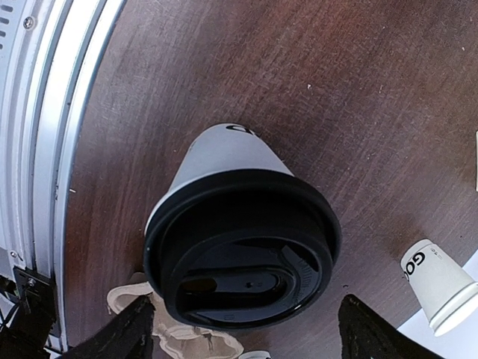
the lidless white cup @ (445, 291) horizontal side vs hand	right
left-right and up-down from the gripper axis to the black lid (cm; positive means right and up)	(-0.2, 2.9)
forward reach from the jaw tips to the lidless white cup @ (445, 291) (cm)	8.5
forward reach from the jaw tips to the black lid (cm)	0.6
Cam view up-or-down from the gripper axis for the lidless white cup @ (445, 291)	down
